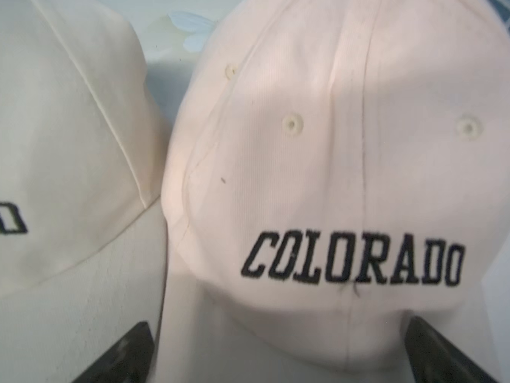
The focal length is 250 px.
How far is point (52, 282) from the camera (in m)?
0.136
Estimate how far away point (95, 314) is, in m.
0.127
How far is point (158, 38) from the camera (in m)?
0.263
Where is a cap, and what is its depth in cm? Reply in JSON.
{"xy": [350, 149], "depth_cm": 9.4}
